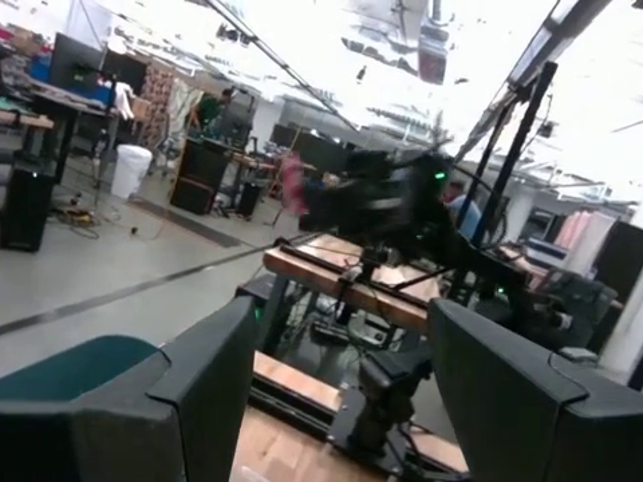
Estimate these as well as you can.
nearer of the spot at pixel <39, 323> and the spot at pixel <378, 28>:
The spot at pixel <39, 323>.
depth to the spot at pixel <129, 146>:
5.00m.
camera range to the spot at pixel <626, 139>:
4.74m.
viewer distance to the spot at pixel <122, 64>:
5.11m.
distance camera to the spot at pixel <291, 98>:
5.58m.
